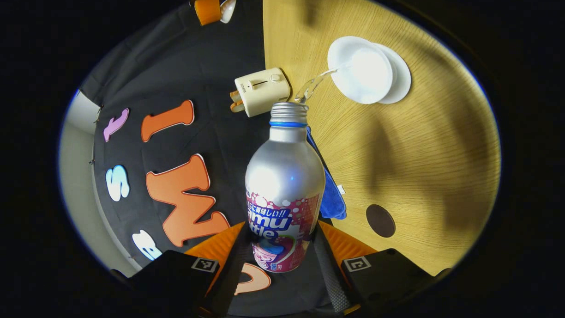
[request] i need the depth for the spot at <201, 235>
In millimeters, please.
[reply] 422 mm
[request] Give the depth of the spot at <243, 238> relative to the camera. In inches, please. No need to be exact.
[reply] 4 in
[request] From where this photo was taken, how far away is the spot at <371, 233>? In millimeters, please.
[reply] 280 mm
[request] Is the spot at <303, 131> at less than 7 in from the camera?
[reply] yes
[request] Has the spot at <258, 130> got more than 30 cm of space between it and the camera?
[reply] yes
